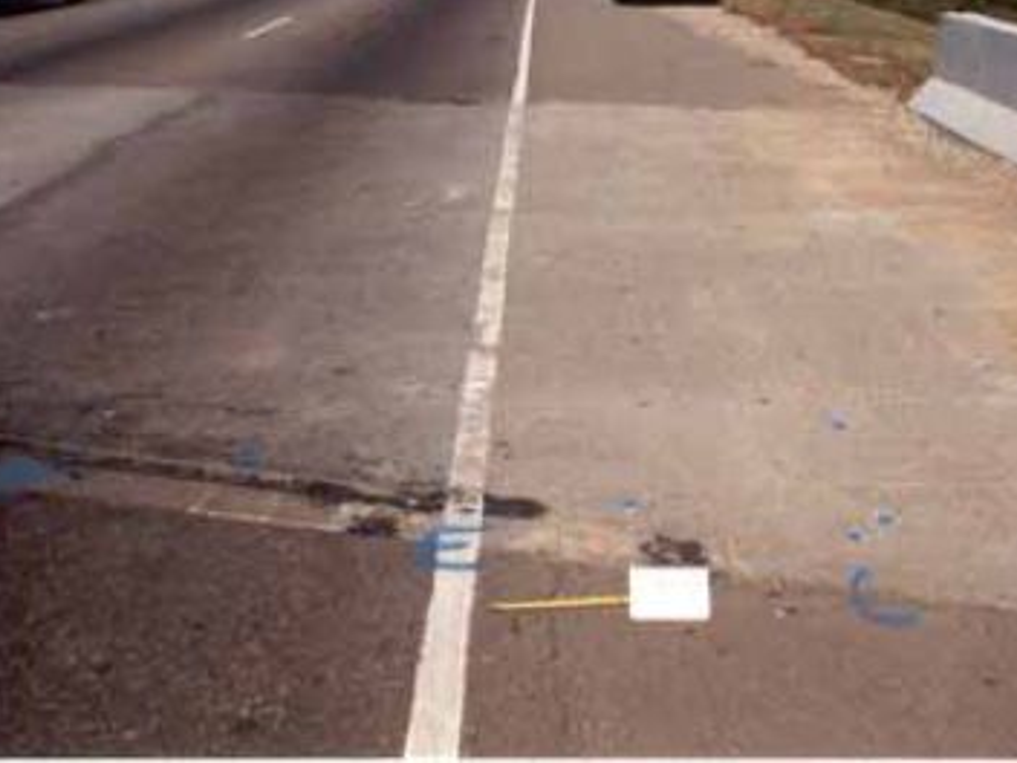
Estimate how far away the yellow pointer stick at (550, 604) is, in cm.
526.6
